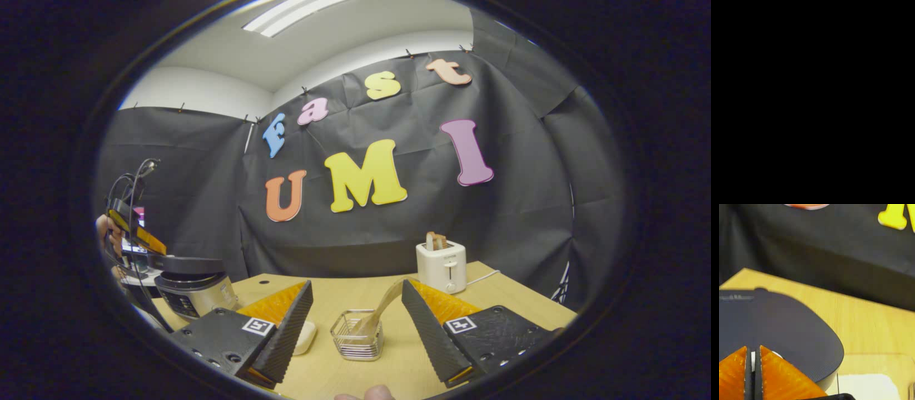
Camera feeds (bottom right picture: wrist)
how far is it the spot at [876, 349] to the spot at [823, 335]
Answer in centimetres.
35.5 cm.
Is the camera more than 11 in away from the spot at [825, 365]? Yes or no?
No.
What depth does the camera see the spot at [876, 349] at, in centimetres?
52.5 cm.
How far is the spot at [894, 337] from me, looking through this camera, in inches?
23.4 in.
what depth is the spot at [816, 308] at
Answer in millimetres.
642 mm.
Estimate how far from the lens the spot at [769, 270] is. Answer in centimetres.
80.8 cm.
